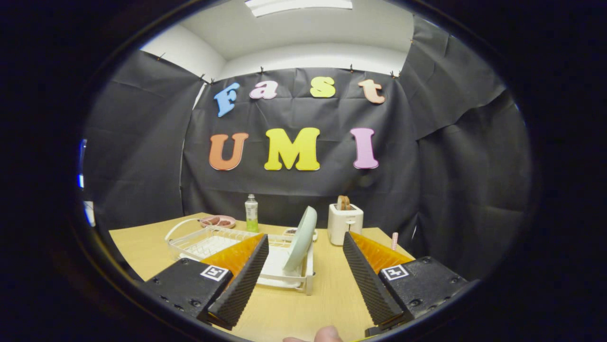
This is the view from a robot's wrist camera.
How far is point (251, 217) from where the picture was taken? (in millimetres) 675 millimetres
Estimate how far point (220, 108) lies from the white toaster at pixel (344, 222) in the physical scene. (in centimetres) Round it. 130 centimetres
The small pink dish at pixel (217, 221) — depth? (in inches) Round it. 29 inches
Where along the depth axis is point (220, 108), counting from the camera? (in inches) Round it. 40 inches
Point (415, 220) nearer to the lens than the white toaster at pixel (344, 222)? No
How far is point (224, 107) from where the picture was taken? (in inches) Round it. 40 inches
